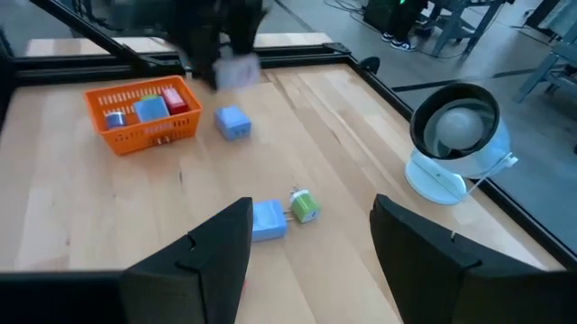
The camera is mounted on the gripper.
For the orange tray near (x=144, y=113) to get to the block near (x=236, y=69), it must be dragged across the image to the right.
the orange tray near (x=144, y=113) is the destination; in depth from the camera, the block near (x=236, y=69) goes farther
